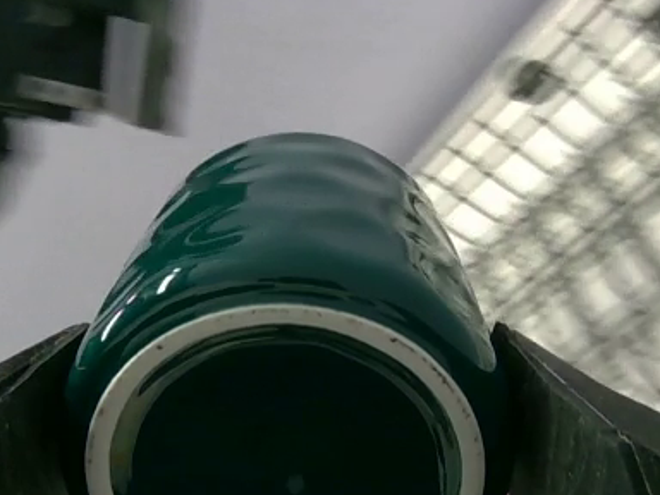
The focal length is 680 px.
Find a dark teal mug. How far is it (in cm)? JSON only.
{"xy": [289, 397], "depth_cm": 10.8}
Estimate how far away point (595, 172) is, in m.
0.516
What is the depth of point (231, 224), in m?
0.120
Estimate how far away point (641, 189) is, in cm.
47.1
